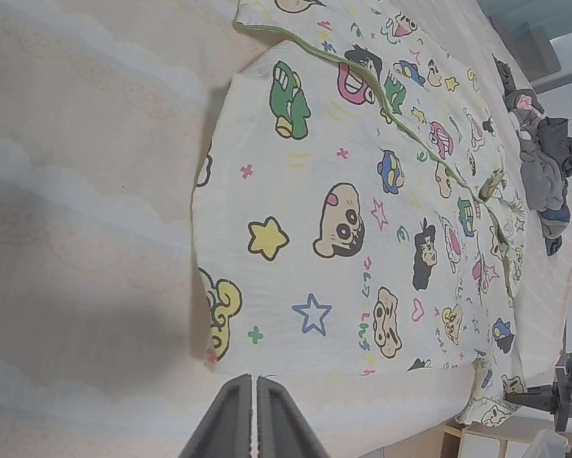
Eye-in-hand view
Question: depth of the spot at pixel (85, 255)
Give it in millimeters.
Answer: 108 mm

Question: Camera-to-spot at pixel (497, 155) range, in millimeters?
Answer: 460 mm

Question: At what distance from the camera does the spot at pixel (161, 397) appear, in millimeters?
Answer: 119 mm

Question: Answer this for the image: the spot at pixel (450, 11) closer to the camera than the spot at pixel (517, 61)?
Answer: yes

